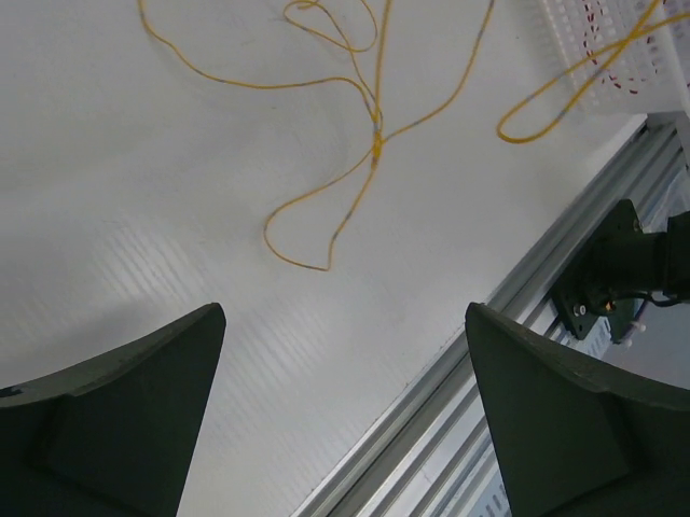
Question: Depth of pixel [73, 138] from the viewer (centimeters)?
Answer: 21.9 cm

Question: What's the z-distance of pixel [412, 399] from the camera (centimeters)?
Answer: 33.2 cm

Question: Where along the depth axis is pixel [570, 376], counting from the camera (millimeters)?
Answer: 83 mm

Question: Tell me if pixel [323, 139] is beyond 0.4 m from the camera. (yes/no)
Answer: no

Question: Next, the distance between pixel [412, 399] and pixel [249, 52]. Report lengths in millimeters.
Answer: 276 mm

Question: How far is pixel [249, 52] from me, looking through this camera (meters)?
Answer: 0.274 m

